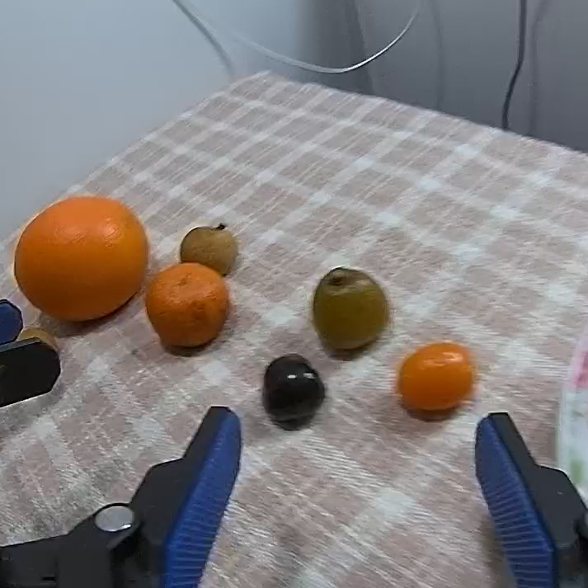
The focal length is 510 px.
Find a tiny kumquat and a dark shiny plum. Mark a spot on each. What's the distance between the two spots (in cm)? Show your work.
Tiny kumquat: pixel (436, 379), depth ≈ 17.2 cm
Dark shiny plum: pixel (294, 390), depth ≈ 17.9 cm
Gap in the image plane ≈ 5.0 cm
Depth gap = 17.9 − 17.2 = 0.7 cm
Straight-line distance = √(gap in the image plane² + depth gap²) = √(5.0² + 0.7²) = 5.0 cm
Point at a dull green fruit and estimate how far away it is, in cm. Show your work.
Location: (350, 308)
Opposite edges: (330, 270), (369, 348)
Apparent size = √((369 − 330)² + (348 − 270)²) = 87 px
Physical size ≈ 3.5 cm
Distance = focal length × physical size ÷ apparent size = 510 × 3.5 ÷ 87 = 20.5 cm
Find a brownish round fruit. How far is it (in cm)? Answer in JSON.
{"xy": [209, 249], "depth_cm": 24.5}
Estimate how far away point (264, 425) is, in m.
0.19
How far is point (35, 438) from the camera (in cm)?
19.5
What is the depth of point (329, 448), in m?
0.18
